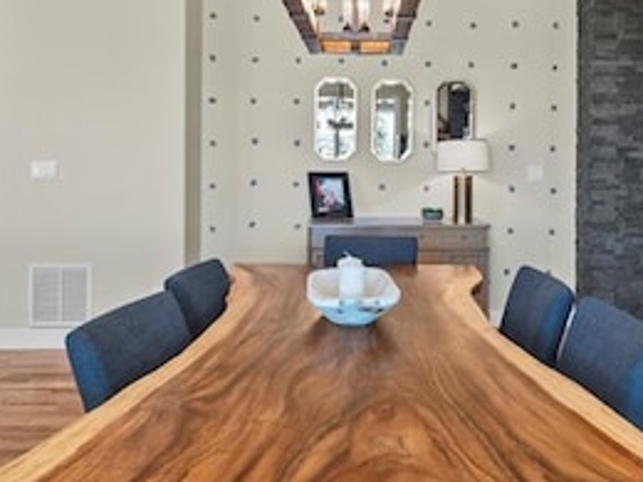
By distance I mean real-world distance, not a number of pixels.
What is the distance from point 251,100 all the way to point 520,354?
3941mm

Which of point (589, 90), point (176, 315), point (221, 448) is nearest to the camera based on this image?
point (221, 448)

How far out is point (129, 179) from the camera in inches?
189

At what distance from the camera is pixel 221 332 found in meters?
1.89

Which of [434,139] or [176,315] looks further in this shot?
[434,139]

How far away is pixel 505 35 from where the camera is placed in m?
5.14

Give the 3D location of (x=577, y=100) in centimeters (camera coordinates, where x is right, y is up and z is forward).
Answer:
(191, 105, 509)

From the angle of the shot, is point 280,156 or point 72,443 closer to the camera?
point 72,443

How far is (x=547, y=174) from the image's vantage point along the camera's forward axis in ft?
17.1

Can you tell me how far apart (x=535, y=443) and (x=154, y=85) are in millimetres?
4102

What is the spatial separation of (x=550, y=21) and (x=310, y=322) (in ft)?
13.2

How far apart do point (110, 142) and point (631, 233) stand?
361cm

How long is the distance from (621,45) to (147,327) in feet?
13.8

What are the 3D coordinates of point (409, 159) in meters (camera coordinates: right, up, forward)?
(0.67, 0.62, 5.26)

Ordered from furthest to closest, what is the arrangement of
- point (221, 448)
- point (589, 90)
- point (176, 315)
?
point (589, 90) > point (176, 315) > point (221, 448)

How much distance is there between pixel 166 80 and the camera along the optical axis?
4726 millimetres

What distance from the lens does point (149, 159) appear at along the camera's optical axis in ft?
15.7

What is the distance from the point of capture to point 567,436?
1149 mm

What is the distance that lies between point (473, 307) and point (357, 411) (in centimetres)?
100

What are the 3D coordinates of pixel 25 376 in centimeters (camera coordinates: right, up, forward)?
(-168, -76, 434)

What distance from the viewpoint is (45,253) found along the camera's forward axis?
4.88 m

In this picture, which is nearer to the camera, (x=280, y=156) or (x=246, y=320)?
(x=246, y=320)

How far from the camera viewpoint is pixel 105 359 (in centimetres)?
156
